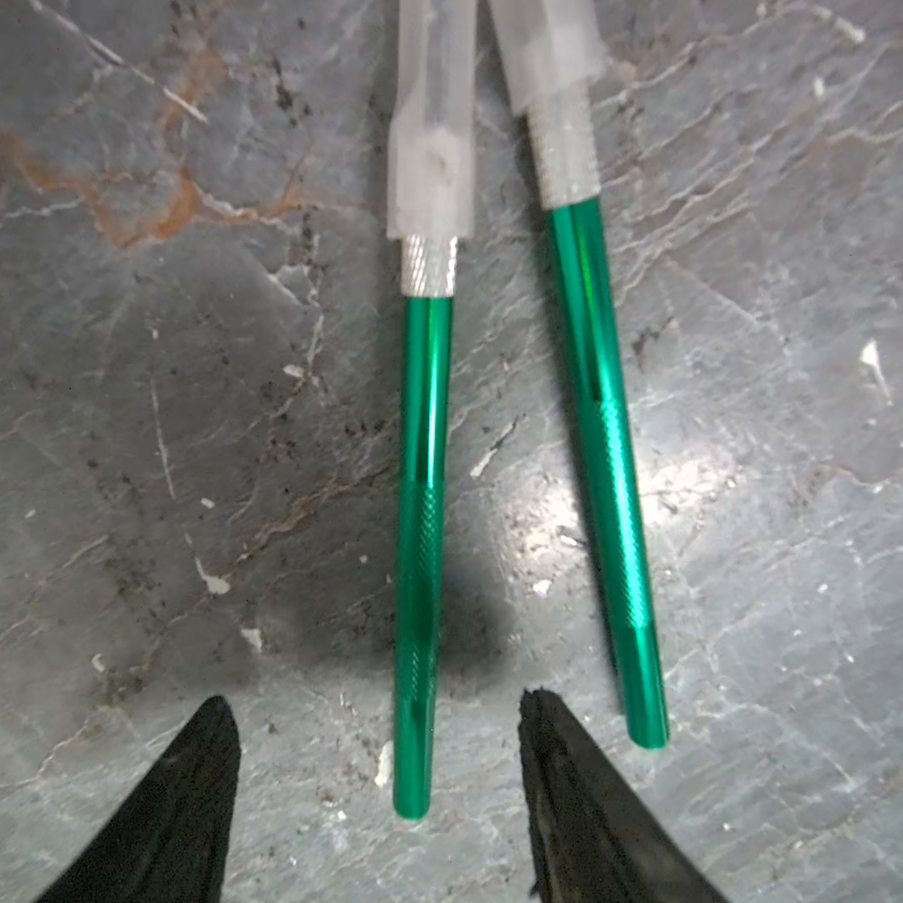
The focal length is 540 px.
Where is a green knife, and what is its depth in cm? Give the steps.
Location: (417, 513)
Endpoints: (411, 818), (428, 298)
Apparent span = √((428 - 411)² + (818 - 298)²) = 520 px
True span ≈ 9.3 cm
Distance = focal length × true span / apparent span = 540 × 9.3 / 520 = 9.7 cm
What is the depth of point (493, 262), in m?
0.086
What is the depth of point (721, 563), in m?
0.101
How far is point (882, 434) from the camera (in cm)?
9.5
